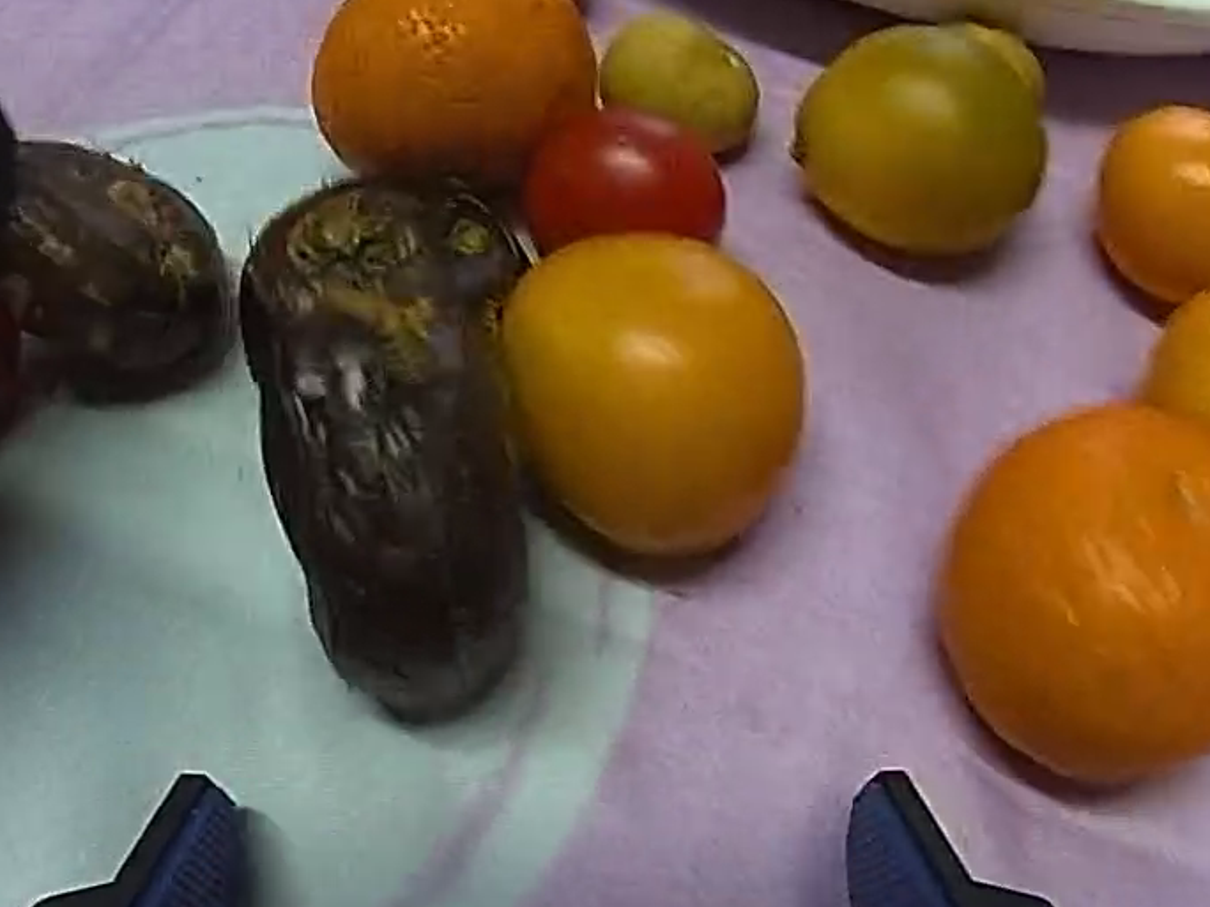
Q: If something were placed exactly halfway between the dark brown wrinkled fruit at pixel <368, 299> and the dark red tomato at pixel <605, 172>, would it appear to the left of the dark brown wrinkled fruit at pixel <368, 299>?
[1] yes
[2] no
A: [2] no
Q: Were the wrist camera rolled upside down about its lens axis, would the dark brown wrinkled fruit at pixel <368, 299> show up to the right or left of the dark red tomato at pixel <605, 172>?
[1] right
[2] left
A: [1] right
